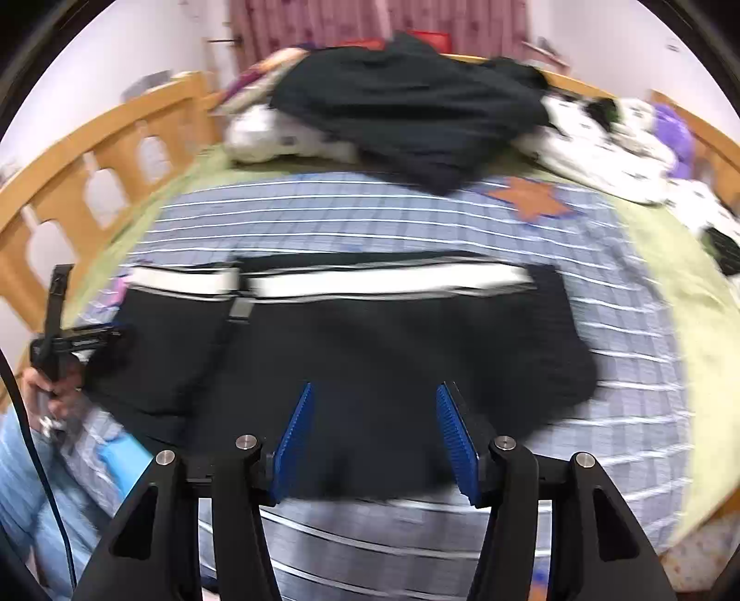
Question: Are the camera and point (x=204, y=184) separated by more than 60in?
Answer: No

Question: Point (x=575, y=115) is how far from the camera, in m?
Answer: 0.590m

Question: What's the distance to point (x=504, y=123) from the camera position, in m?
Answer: 0.380m

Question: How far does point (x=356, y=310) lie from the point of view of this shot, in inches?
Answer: 10.9in

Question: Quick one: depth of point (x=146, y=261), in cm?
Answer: 43.8cm

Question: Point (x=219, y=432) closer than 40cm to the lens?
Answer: Yes

